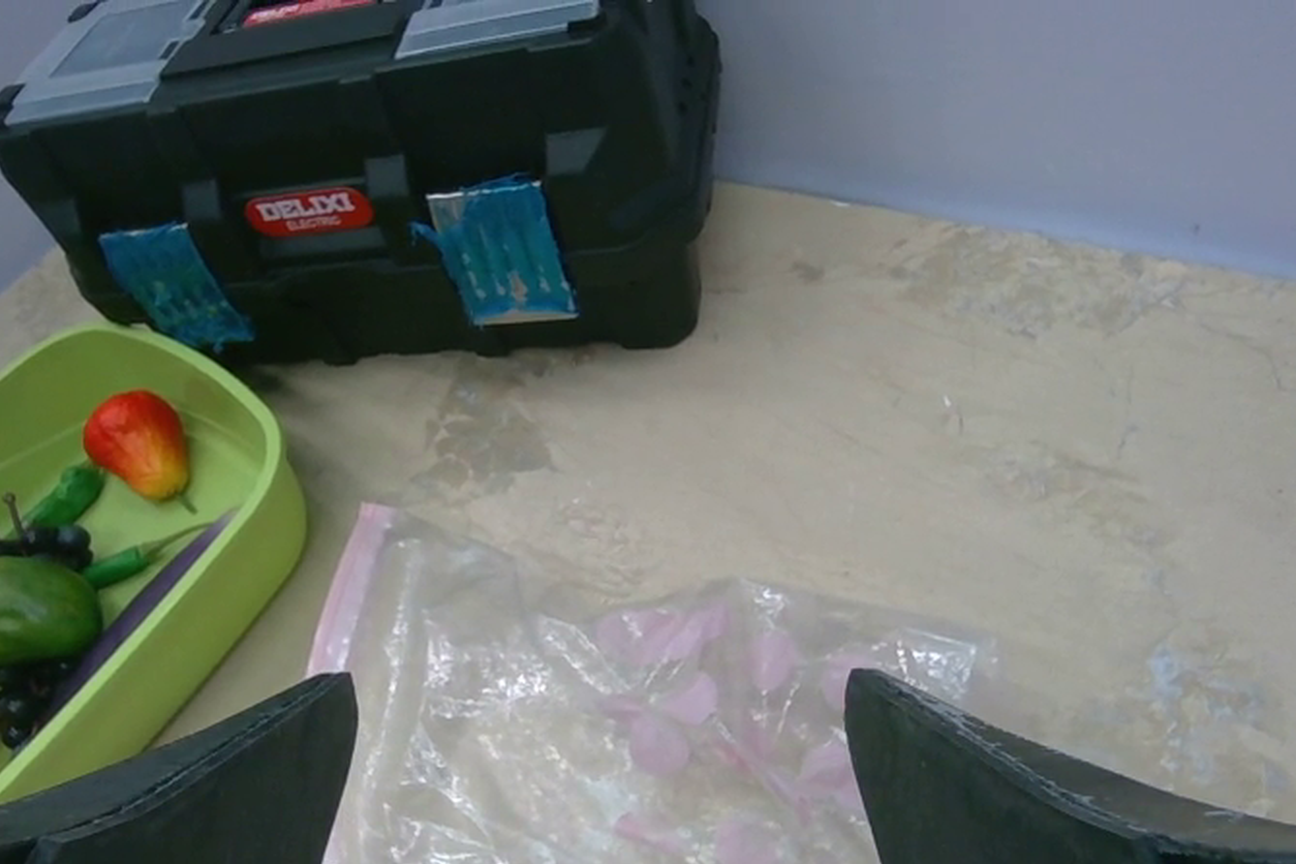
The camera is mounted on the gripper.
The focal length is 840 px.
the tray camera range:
573 millimeters
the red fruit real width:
71 millimeters
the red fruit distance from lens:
546 millimeters
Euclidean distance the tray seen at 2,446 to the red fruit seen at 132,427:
110 millimeters
